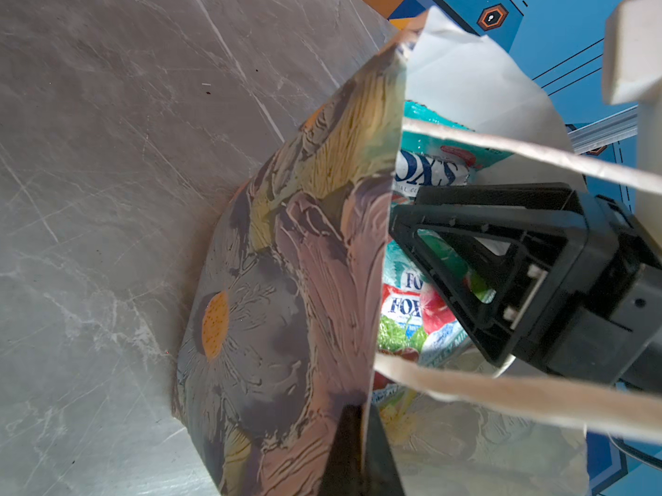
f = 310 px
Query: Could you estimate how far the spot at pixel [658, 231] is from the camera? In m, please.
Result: about 0.117 m
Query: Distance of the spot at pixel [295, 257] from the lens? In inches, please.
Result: about 4.7 in
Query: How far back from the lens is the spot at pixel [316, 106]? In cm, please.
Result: about 40.9 cm
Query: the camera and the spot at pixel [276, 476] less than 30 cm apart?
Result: yes
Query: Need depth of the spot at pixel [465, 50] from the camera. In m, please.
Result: about 0.112 m
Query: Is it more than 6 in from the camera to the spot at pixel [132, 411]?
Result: yes
